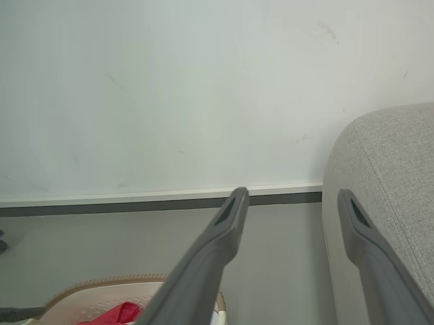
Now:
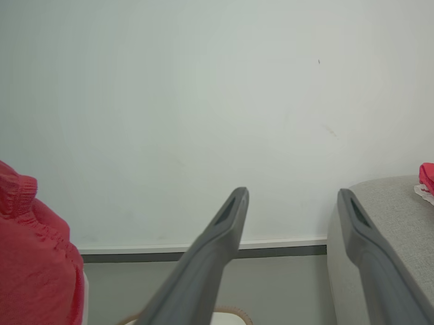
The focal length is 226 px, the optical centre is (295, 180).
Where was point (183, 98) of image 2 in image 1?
out of view
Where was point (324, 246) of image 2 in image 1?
[319, 193]
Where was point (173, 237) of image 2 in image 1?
[135, 184]
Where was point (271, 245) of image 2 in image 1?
[255, 193]
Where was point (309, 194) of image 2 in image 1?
[301, 130]
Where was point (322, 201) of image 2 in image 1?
[317, 139]
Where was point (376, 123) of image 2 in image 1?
[400, 23]
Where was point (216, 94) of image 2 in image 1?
out of view
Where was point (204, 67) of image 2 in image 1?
out of view
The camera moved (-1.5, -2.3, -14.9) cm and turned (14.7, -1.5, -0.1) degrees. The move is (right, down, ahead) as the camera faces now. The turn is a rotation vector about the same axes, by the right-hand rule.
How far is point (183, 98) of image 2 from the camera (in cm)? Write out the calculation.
In image 1: out of view, so can't triangulate
Depth by eye ≈ 57.1 cm
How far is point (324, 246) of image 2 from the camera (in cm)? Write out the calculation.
In image 1: (319, 193)
Lens distortion: small
Corrected for the turn = (319, 193) rotated by (-14.7, 1.5, 0.1) degrees = (326, 254)
Disparity in y = 254 - 246 = 8 px, too small to triangulate
Depth by eye ≈ 75.9 cm
